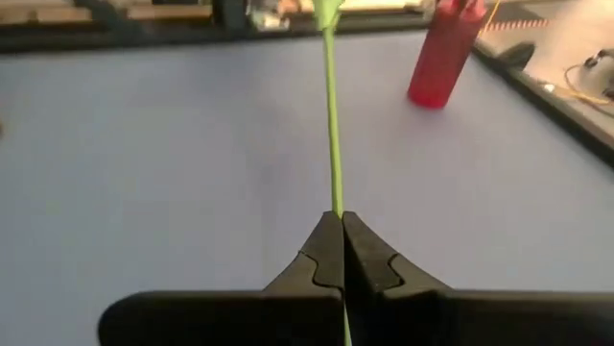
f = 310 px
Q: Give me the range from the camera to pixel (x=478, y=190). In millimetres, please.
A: about 308 millimetres
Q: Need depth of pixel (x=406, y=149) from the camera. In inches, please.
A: about 13.5 inches
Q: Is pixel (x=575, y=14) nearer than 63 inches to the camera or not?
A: no
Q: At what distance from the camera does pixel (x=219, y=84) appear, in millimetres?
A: about 399 millimetres
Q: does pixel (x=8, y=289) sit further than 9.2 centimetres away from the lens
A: yes
